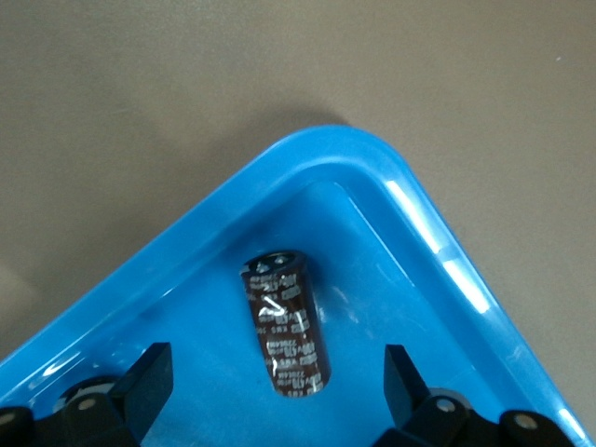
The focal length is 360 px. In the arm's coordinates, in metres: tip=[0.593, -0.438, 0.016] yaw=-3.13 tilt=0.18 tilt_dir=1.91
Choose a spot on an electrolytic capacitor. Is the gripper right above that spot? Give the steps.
Electrolytic capacitor: at (286, 321)
Where the gripper would land: (278, 364)
Gap right in the picture ≈ 0.004 m
Gap up in the picture ≈ 0.027 m
Picture right, in the arm's axes = (cos(yaw), sin(yaw)) = (cos(-3.13), sin(-3.13)) = (-1.000, -0.012)
Picture up, in the arm's axes = (-sin(yaw), cos(yaw)) = (0.012, -1.000)
Move = gap right × picture right + gap up × picture up = 0.004 × (-1.000, -0.012) + 0.027 × (0.012, -1.000) = (-0.004, -0.027) m
New position = tip + move = (0.593, -0.438) + (-0.004, -0.027) = (0.589, -0.465) m
Length of the move = √((-0.004)² + (-0.027)²) = 0.027 m
Lined up (within 0.02 m)? 0.027 ≥ 0.02, so no
